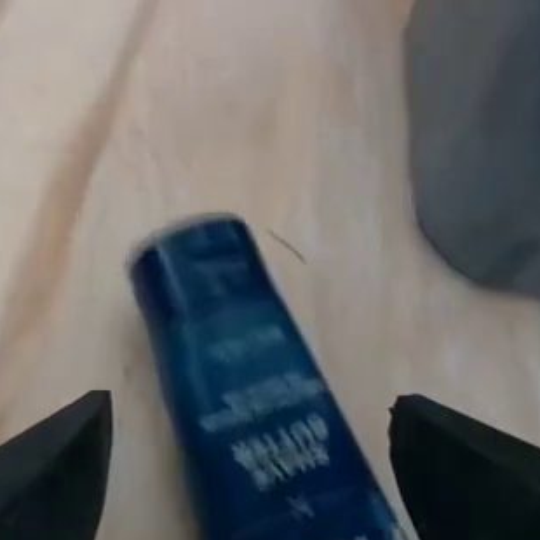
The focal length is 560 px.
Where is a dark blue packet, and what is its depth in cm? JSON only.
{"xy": [246, 427], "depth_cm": 10.4}
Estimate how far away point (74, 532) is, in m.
0.084
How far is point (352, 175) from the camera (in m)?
0.164
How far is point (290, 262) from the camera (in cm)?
14.7
